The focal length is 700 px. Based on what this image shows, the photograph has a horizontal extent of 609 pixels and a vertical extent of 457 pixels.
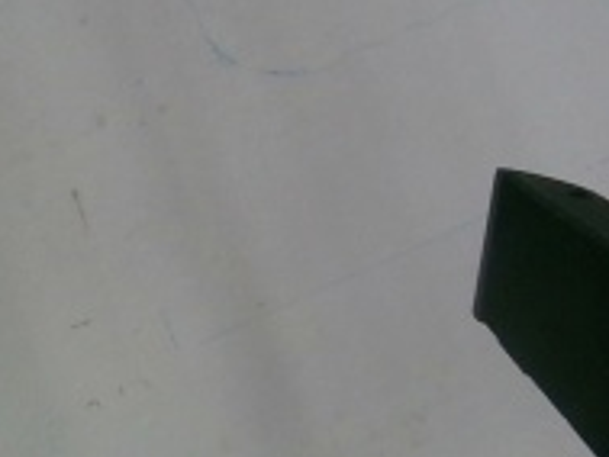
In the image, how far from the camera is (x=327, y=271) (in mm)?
253

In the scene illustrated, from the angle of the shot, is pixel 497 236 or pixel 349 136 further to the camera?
pixel 349 136

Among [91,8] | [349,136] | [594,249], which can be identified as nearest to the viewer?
[594,249]

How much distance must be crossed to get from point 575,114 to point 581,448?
4.64 inches

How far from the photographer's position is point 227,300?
246 millimetres

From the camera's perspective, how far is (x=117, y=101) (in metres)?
0.236

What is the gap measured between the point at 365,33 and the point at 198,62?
6.1 centimetres

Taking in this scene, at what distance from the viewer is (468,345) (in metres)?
0.265

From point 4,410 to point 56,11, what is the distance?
0.460 feet

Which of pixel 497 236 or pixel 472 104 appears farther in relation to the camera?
pixel 472 104

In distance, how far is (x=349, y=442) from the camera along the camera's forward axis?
256mm

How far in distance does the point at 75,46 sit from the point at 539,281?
7.39 inches

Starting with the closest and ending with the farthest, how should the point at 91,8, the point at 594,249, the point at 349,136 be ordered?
the point at 594,249
the point at 91,8
the point at 349,136

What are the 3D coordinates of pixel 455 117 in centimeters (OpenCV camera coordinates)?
(5.2, -4.0, 26.4)

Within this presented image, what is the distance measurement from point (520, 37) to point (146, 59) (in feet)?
0.444

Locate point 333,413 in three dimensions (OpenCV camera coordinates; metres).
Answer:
(0.008, 0.064, 0.254)

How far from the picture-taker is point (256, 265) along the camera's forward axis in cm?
24.8

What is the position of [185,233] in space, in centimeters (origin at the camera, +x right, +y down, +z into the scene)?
(-4.2, 0.2, 24.2)

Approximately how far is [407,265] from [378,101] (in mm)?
59

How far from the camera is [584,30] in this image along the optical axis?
0.274m

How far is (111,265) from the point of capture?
0.776 ft

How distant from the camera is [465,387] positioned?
26.5 centimetres
